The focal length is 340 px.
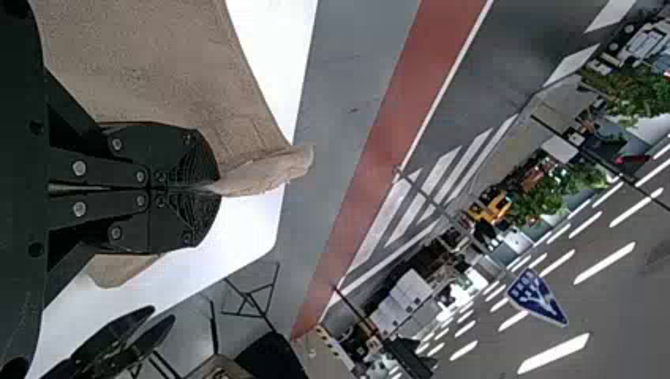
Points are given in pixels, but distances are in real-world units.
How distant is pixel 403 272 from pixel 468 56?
6.91 meters

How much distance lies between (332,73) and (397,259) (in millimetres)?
6513

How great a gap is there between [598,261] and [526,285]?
14.598ft

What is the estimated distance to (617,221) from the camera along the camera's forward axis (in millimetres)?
7305

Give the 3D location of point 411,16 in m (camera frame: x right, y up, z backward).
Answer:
(0.463, 1.041, -2.063)

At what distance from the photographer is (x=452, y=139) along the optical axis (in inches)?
171.71

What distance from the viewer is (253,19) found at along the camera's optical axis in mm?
424

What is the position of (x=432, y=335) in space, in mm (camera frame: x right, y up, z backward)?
(2612, -3976, -9170)

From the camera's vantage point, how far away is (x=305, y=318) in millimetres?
5832

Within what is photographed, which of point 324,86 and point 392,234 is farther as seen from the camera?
point 392,234

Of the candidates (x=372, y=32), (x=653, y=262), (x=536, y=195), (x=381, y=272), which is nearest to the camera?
(x=372, y=32)

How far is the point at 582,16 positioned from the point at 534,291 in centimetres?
381.4

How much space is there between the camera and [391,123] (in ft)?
9.53

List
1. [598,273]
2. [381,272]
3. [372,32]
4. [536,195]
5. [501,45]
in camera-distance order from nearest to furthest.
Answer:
[372,32]
[501,45]
[598,273]
[381,272]
[536,195]

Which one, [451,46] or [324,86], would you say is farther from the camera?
[451,46]

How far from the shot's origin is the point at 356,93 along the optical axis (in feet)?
7.40

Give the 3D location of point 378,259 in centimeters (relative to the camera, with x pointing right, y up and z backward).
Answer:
(81.4, -134.8, -643.8)

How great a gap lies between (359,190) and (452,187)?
3495 mm

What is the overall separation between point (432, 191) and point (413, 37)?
143.35 inches

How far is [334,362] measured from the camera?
6230 mm

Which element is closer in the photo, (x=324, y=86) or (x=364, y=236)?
(x=324, y=86)

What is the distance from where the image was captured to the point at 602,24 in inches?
216.60

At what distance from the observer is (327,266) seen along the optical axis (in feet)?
15.04
